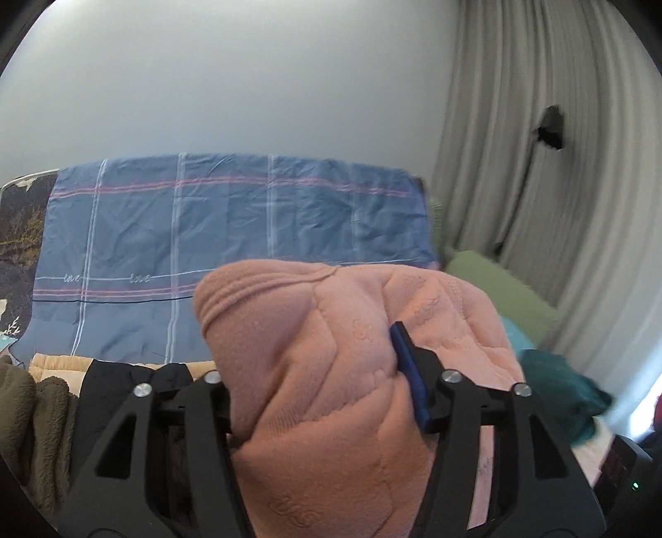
Query: How far back from the lens is the blue sheet seen at <207, 232> (mm)? No need to be exact. Answer in a sentence.
Result: From the lens, the blue sheet seen at <207, 232> is about 695mm away.
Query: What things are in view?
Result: A pink fleecy cloth, a blue cloth with striped lines, grey curtains, a black lamp-like object, a green cushion-like object, and other dark and light fabrics are in view.
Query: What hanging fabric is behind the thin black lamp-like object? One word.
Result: Curtain
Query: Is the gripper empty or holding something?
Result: The gripper is holding a bunched-up piece of soft fabric.
Query: Give the depth of the spot at <358, 111> relative to the camera. In mm, please. No need to be exact. Answer in a sentence.
Result: The spot at <358, 111> is at a depth of 976mm.
Query: Would the spot at <200, 138> be farther from the viewpoint than the spot at <151, 298>?
Result: Yep.
Query: Could you estimate how far the spot at <134, 219> is from the camera (mm)? No need to be exact. Answer in a sentence.
Result: The camera is separated from the spot at <134, 219> by 592mm.
